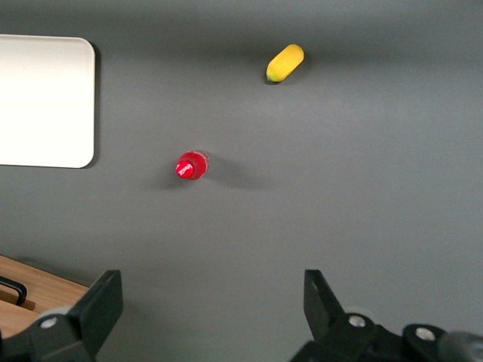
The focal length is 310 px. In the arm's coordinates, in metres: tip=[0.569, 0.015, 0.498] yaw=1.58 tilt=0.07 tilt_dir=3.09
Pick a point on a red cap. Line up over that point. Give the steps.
Red cap: at (185, 169)
Going straight down, the gripper lands at: (225, 179)
Error right in the image: about -0.057 m
Error up in the image: about 0.036 m
Image right, in the arm's axes = (cos(yaw), sin(yaw)) = (cos(1.58), sin(1.58)) = (-0.009, 1.000)
Image up, in the arm's axes = (-sin(yaw), cos(yaw)) = (-1.000, -0.009)
Move = error right * image right + error up * image up = -0.057 * (-0.009, 1.000) + 0.036 * (-1.000, -0.009) = (-0.035, -0.057) m
Target = tip + move = (0.569, 0.015) + (-0.035, -0.057) = (0.534, -0.042) m
Distance to move = sqrt((-0.035)^2 + (-0.057)^2) = 0.067 m
Already lined up (within 0.02 m)? 0.067 >= 0.02, so no
